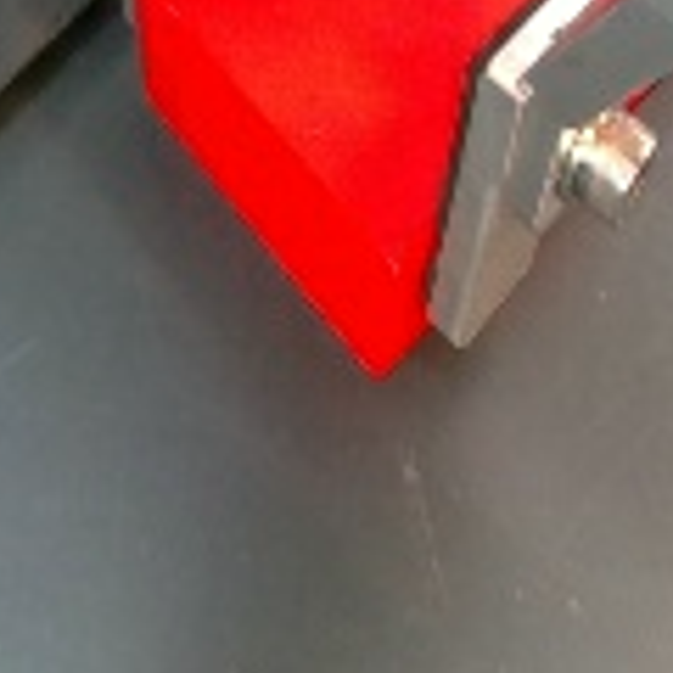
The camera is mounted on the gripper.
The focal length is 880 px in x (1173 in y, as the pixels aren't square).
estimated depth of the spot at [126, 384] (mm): 140
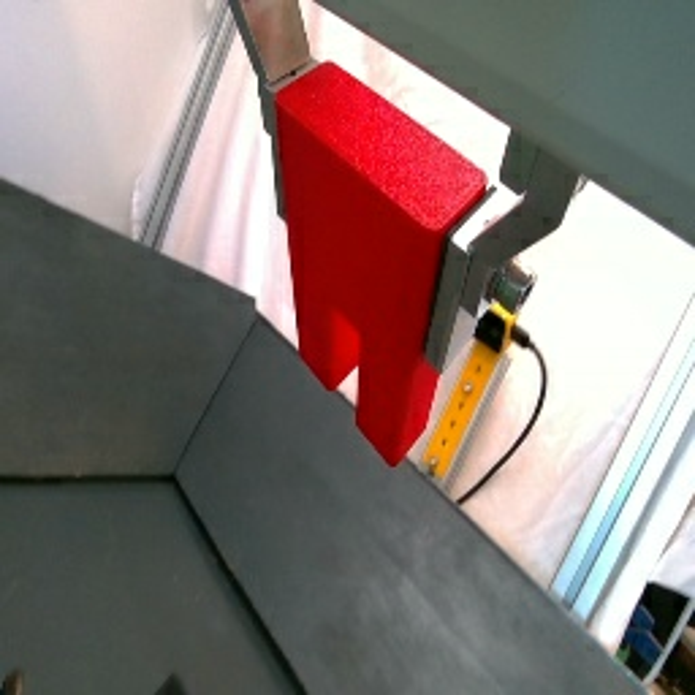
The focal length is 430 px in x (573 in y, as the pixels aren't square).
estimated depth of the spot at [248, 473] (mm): 483
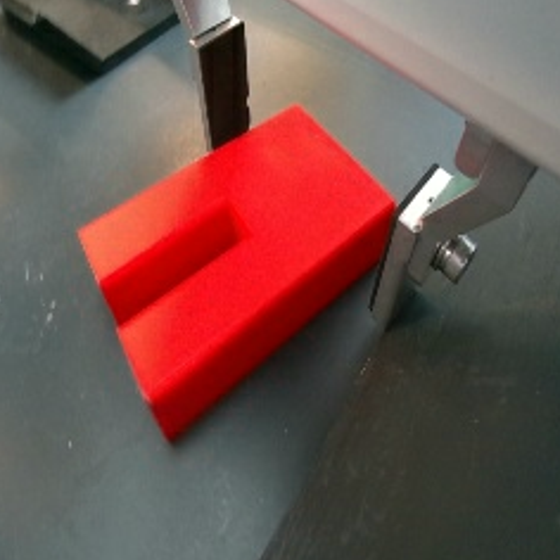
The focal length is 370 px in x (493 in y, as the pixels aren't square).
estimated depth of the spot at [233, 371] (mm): 121
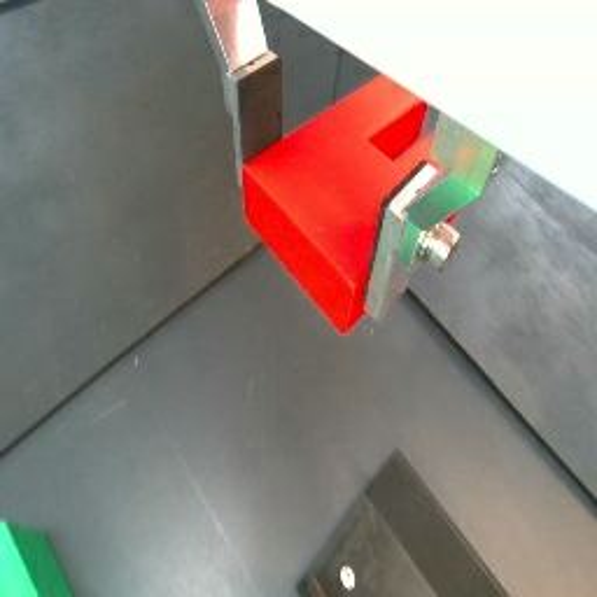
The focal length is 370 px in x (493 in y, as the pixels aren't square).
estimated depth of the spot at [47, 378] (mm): 300
